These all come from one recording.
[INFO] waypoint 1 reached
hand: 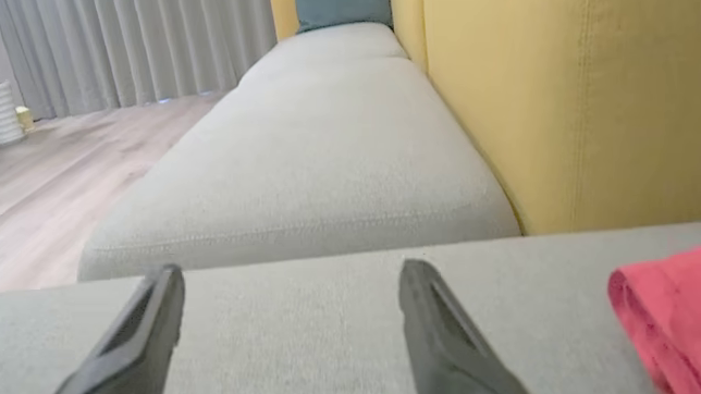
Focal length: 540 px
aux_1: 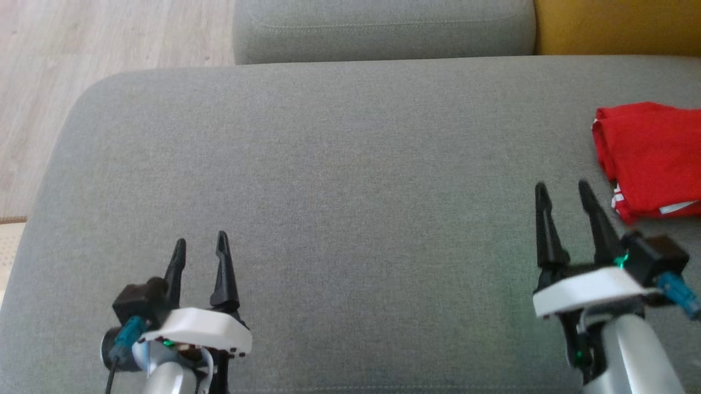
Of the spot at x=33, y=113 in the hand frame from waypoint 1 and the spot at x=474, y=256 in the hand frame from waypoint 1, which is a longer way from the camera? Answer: The spot at x=33, y=113 in the hand frame from waypoint 1.
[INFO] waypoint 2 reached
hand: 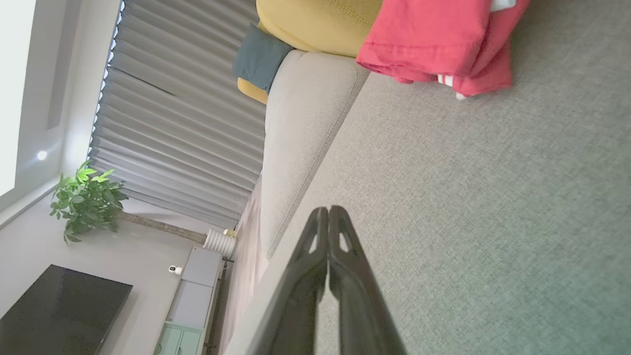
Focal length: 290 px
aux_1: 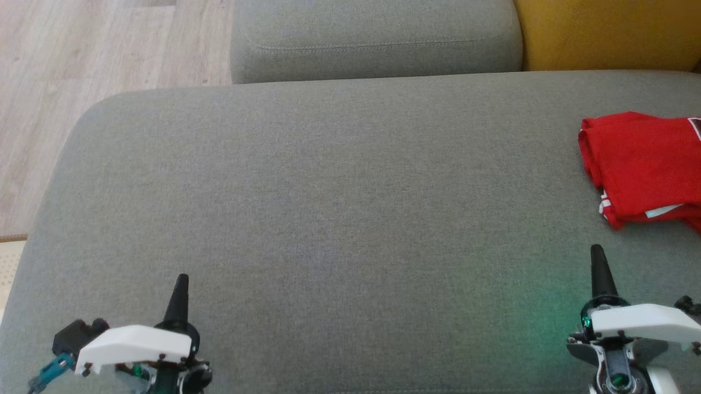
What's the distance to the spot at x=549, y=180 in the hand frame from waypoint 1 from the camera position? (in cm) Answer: About 59.6 centimeters.
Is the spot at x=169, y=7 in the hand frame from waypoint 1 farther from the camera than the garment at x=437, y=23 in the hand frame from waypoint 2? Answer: Yes.
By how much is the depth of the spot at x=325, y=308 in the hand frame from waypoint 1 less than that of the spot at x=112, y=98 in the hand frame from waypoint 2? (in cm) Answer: 310.8 centimeters.
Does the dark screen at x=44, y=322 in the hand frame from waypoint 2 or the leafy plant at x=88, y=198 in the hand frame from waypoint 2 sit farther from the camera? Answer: The leafy plant.
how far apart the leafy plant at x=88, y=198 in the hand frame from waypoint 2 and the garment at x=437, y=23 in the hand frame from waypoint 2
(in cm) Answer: About 371.5 centimeters.
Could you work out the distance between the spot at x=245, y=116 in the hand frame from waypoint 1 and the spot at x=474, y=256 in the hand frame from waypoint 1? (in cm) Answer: About 73.3 centimeters.
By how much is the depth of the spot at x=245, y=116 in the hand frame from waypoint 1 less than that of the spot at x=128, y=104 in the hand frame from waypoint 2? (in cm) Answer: 246.1 centimeters.
